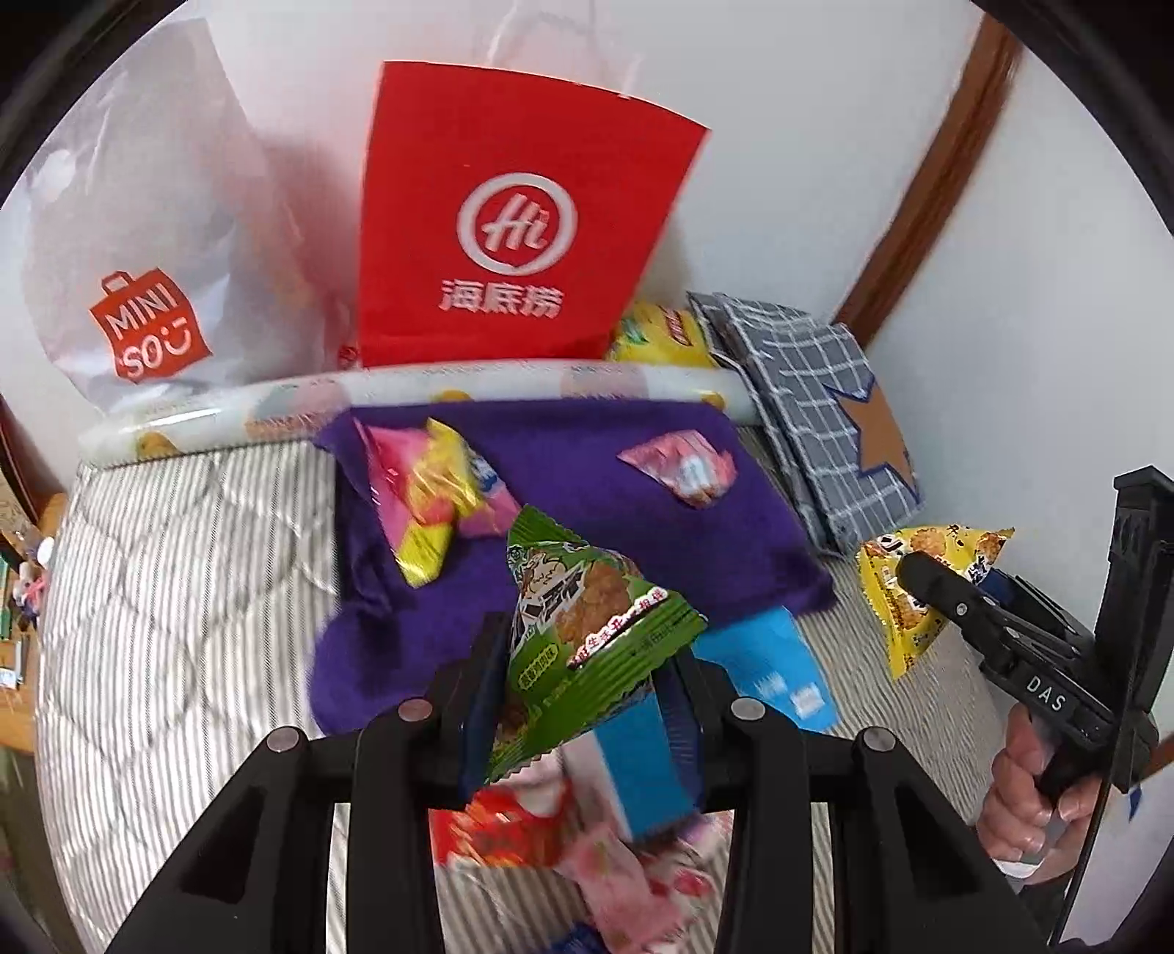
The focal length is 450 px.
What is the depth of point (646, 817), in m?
0.165
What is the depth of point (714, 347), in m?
0.478
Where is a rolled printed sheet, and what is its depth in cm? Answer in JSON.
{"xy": [414, 384], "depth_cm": 30.2}
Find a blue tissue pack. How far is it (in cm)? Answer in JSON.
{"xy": [778, 661], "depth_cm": 23.1}
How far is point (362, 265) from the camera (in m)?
0.263
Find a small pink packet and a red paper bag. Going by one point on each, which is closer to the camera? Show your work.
Small pink packet: at (683, 470), depth ≈ 32.7 cm
Red paper bag: at (514, 221), depth ≈ 27.3 cm
Comparison: 27.3 < 32.7
Closer to the camera: red paper bag
